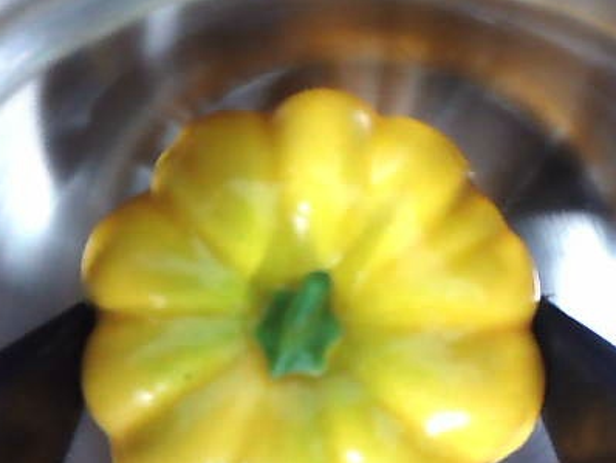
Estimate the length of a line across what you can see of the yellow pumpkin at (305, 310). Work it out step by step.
Actual span ≈ 6.7 cm
Edges: (99, 310), (533, 310)
Span in pixels = 533 − 99 = 434 px
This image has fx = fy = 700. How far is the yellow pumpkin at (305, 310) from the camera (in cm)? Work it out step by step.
Distance from the camera = focal length × actual span ÷ span in pixels = 700 × 6.7 ÷ 434 = 10.8 cm
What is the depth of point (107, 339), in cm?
10.5
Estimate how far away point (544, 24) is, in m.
0.155
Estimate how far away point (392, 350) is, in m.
0.102
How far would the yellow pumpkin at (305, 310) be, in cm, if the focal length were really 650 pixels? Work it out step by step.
Distance from the camera = focal length × actual span ÷ span in pixels = 650 × 6.7 ÷ 434 = 10.0 cm
